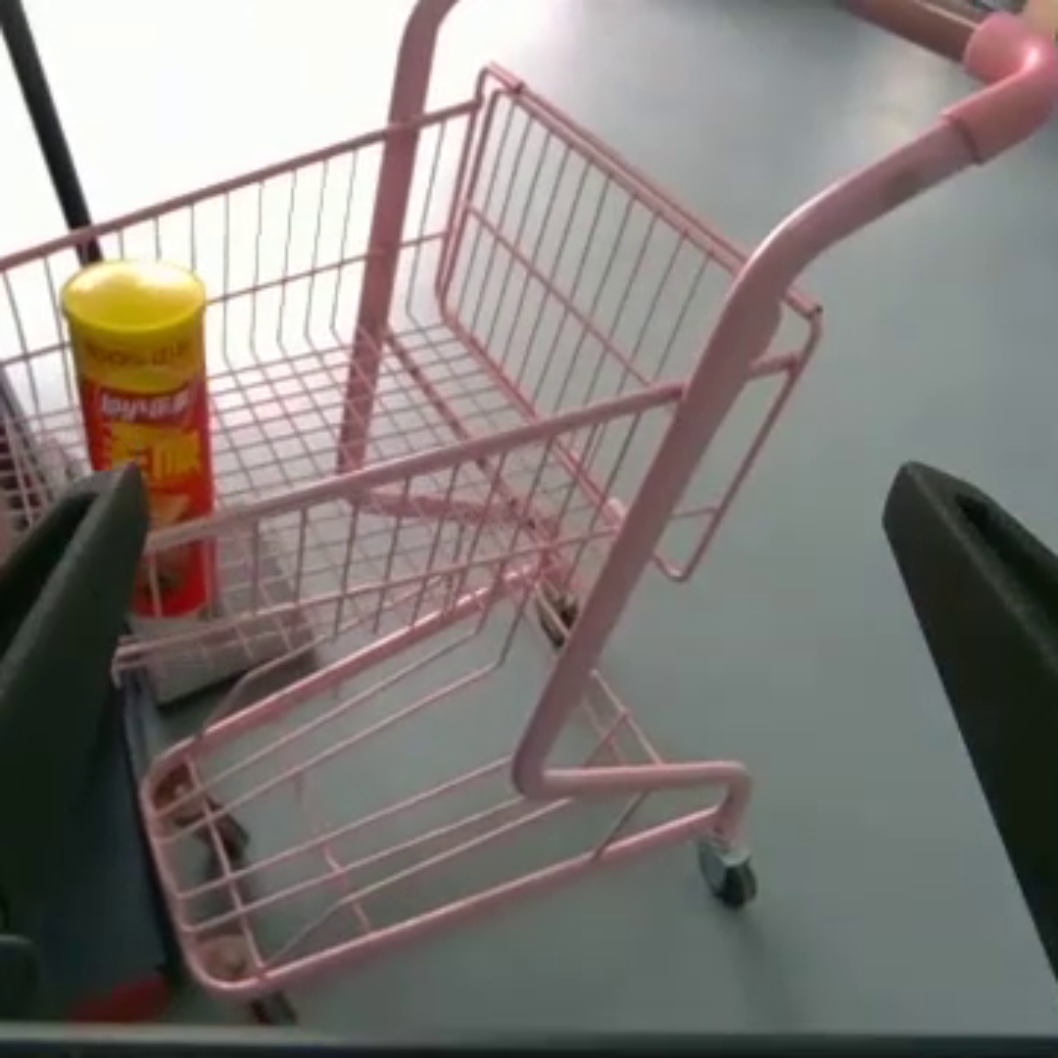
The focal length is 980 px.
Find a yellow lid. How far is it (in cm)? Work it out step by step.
Position in the image: (124, 295)
Opposite edges: (63, 298), (207, 298)
Size in pixels = 207 − 63 = 144 px
True size ≈ 6.9 cm
Distance = focal length × true size ÷ size in pixels = 980 × 6.9 ÷ 144 = 47.0 cm
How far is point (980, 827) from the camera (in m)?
1.130
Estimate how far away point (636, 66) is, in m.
2.743
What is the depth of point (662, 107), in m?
2.579
